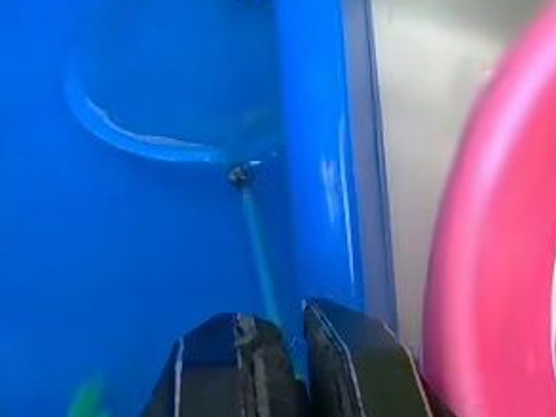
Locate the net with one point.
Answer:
[177,93]

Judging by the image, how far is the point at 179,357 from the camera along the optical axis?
2.93 inches

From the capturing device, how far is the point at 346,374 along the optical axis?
0.070 m

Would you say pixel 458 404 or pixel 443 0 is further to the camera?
pixel 443 0

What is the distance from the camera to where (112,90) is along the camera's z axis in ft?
0.617

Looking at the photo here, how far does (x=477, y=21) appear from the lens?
7.21 inches

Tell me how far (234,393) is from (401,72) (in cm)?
13.0

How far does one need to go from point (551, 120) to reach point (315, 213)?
3.3 centimetres

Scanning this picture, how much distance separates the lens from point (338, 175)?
10.5 centimetres

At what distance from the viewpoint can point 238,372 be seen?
0.070 m

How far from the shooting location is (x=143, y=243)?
6.88 inches

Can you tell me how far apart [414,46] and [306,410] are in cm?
13.0

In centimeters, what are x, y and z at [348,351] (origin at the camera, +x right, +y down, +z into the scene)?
(0.7, 1.4, 7.3)

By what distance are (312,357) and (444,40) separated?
0.123 m

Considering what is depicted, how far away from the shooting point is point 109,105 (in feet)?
0.612

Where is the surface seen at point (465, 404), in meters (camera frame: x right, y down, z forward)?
(0.022, 0.023, 0.087)

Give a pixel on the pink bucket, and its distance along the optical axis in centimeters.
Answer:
(509, 207), 9.7 centimeters

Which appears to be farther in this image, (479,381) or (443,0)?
(443,0)
